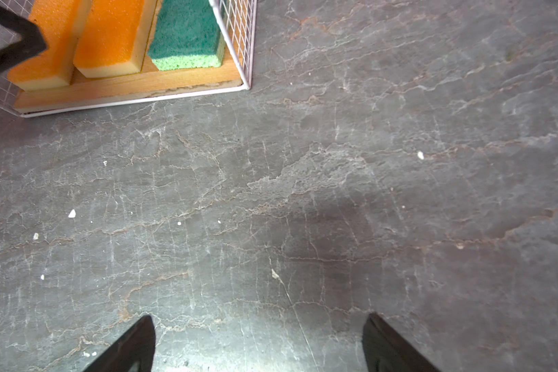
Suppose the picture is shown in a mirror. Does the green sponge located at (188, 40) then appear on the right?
Yes.

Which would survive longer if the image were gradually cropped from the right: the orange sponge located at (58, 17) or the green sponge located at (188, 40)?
The orange sponge.

